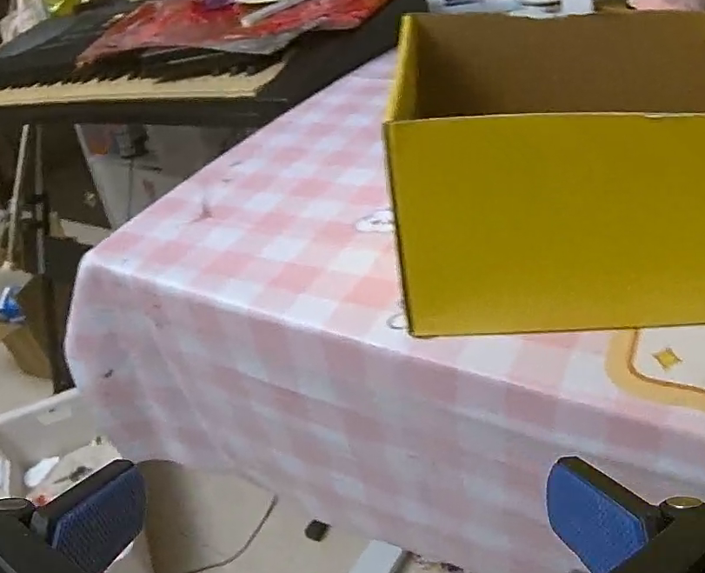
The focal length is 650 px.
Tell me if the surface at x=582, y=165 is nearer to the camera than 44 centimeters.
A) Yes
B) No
A
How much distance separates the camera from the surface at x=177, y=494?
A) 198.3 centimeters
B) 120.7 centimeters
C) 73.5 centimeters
B
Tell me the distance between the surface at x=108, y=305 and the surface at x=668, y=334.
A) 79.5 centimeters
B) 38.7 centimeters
B
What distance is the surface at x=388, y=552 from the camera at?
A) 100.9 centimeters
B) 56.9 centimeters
A
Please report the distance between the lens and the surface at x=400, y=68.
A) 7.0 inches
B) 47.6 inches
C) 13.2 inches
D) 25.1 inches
C
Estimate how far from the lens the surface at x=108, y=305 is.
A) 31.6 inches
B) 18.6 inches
B
